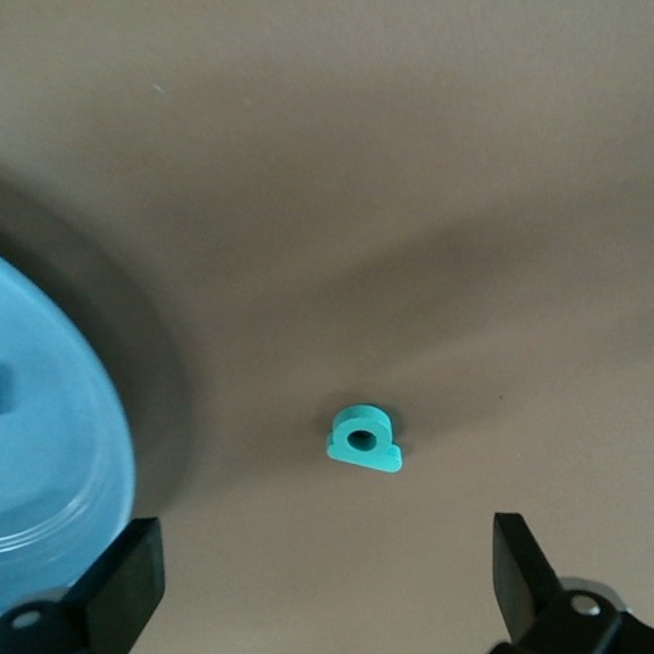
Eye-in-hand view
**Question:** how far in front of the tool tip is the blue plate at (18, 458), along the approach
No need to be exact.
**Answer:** About 6 cm

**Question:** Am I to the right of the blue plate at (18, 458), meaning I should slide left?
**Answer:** Yes

